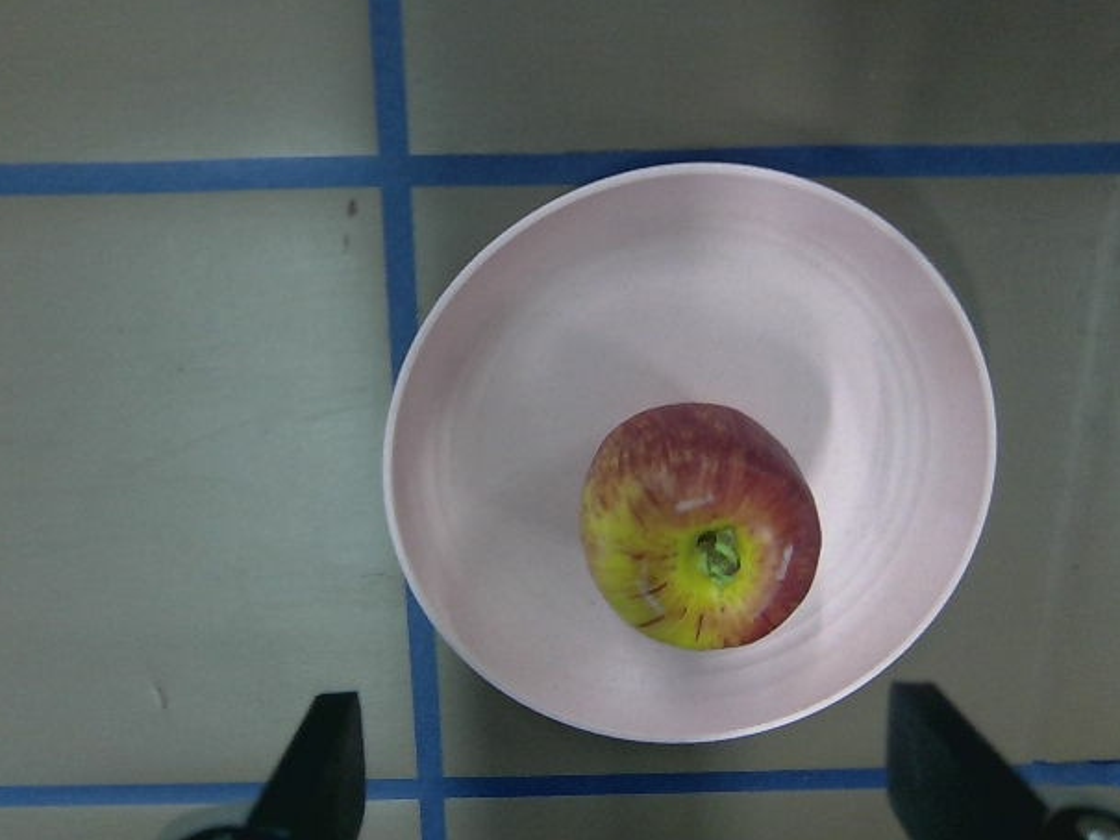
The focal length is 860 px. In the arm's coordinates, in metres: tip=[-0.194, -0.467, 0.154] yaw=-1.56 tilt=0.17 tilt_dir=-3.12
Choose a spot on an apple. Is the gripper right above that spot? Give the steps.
Apple: at (700, 526)
Going straight down, the gripper lands at: (594, 526)
Gap right in the image ~ 0.028 m
Gap up in the image ~ 0.004 m
Image right, in the arm's axes = (cos(yaw), sin(yaw)) = (cos(-1.56), sin(-1.56)) = (0.011, -1.000)
Image up, in the arm's axes = (-sin(yaw), cos(yaw)) = (1.000, 0.011)
Move = gap right * image right + gap up * image up = 0.028 * (0.011, -1.000) + 0.004 * (1.000, 0.011) = (0.004, -0.028) m
New position = tip + move = (-0.194, -0.467) + (0.004, -0.028) = (-0.190, -0.495) m
Length of the move = sqrt(0.004**2 + (-0.028)**2) = 0.028 m
Lined up (within 0.02 m)? 0.028 >= 0.02, so no
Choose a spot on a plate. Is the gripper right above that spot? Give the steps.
Plate: at (745, 287)
Going straight down, the gripper lands at: (594, 526)
Gap right in the image ~ 0.053 m
Gap up in the image ~ 0.058 m
Image right, in the arm's axes = (cos(yaw), sin(yaw)) = (cos(-1.56), sin(-1.56)) = (0.011, -1.000)
Image up, in the arm's axes = (-sin(yaw), cos(yaw)) = (1.000, 0.011)
Move = gap right * image right + gap up * image up = 0.053 * (0.011, -1.000) + 0.058 * (1.000, 0.011) = (0.059, -0.052) m
New position = tip + move = (-0.194, -0.467) + (0.059, -0.052) = (-0.135, -0.519) m
Length of the move = sqrt(0.059**2 + (-0.052)**2) = 0.079 m
Lined up (within 0.02 m)? 0.079 >= 0.02, so no
